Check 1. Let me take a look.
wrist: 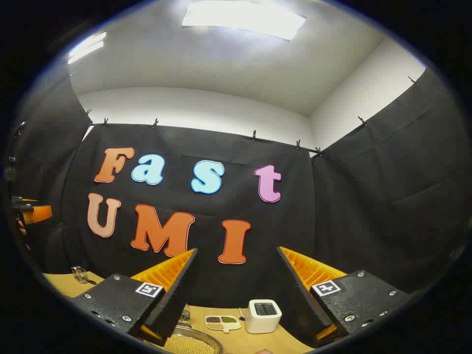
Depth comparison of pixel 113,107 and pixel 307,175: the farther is pixel 113,107.
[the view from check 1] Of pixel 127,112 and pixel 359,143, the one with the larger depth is pixel 127,112.
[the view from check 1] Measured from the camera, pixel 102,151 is 0.617 m away.
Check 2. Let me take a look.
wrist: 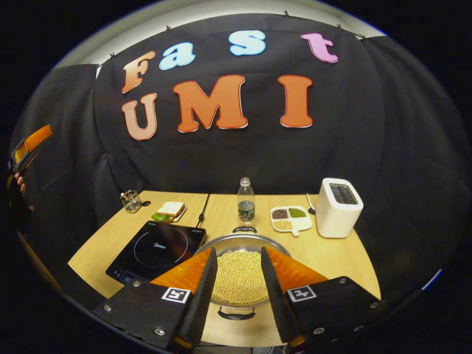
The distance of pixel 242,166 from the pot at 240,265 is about 0.533 m.
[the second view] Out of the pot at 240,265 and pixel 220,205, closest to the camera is the pot at 240,265.
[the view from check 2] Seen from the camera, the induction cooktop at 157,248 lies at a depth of 0.407 m.
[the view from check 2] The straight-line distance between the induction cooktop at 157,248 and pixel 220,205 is 0.405 m.
